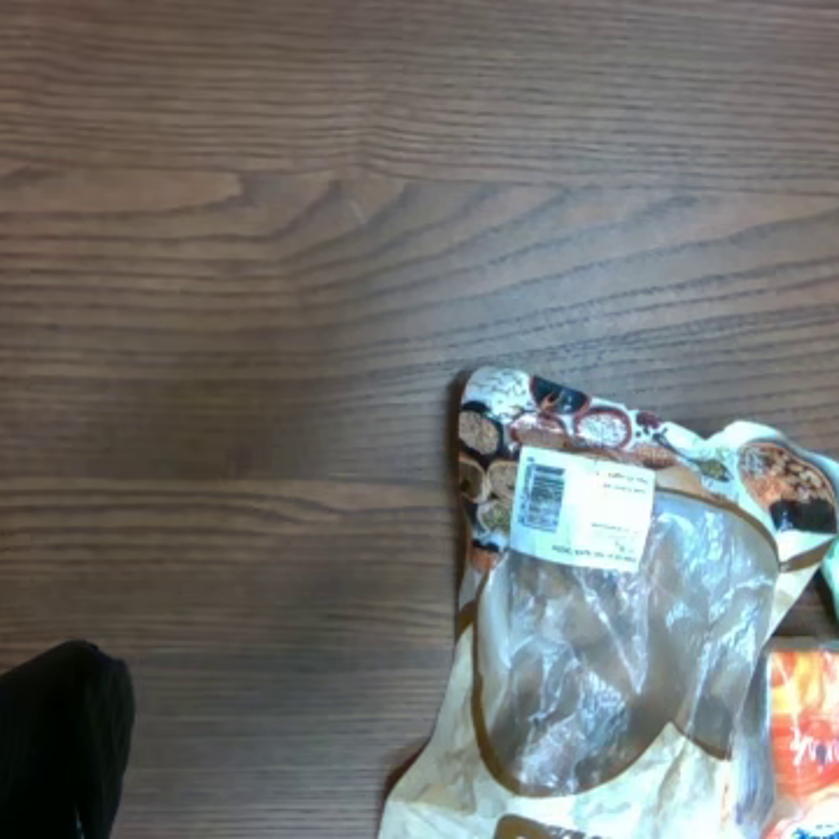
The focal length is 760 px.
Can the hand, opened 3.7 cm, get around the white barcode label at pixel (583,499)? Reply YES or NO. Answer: NO
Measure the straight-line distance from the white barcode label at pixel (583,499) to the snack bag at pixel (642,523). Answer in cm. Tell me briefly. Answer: Somewhere around 2.2 cm.
